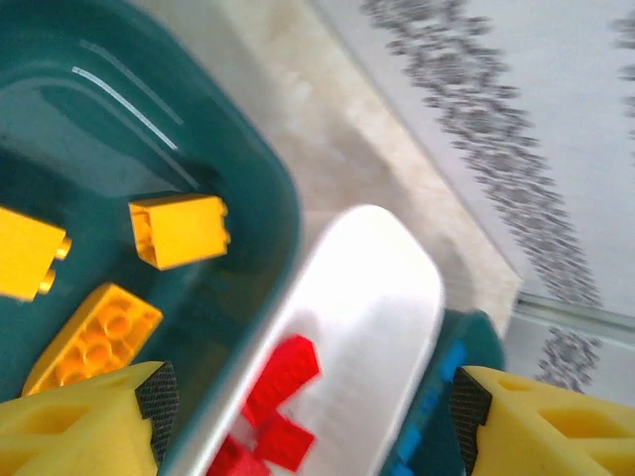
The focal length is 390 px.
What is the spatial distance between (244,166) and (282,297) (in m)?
0.074

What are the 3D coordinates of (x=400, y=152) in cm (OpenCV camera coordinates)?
(8.3, -8.3, 36.4)

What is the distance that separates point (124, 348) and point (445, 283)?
364mm

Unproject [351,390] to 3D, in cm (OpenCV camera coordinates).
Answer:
(3.6, 13.0, 34.1)

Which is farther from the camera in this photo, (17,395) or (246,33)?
(246,33)

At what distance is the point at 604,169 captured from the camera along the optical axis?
0.995ft

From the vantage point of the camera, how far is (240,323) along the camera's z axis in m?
0.205

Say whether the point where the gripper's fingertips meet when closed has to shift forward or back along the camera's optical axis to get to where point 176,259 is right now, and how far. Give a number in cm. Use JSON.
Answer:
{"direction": "forward", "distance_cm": 10.7}

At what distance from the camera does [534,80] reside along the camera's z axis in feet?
0.841

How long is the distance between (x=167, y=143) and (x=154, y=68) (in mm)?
56

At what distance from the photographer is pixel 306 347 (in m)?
0.286

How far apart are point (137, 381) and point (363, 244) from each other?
270 millimetres

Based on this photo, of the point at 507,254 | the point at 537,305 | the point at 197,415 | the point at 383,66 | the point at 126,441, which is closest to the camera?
the point at 126,441

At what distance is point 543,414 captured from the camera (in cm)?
6.8

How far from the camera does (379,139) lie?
0.343 meters

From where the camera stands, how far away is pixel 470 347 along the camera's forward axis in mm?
453

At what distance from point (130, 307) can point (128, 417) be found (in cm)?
13.8

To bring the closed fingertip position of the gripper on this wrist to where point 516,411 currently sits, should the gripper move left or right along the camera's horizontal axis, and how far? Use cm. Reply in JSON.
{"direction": "right", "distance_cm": 3.5}

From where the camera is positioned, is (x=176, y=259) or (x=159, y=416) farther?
(x=176, y=259)

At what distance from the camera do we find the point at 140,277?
0.222 metres

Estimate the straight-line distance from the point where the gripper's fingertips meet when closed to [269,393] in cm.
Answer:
19.1

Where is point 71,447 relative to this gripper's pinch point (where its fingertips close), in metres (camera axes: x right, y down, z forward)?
(-0.036, -0.004, -0.037)

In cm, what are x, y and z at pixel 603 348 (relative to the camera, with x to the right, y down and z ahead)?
(44.4, 16.3, 58.5)

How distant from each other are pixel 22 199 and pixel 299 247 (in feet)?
0.442

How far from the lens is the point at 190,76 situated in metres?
0.163

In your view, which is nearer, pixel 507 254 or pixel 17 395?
pixel 17 395

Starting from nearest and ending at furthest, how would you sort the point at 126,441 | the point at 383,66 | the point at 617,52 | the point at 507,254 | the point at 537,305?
the point at 126,441
the point at 617,52
the point at 383,66
the point at 507,254
the point at 537,305
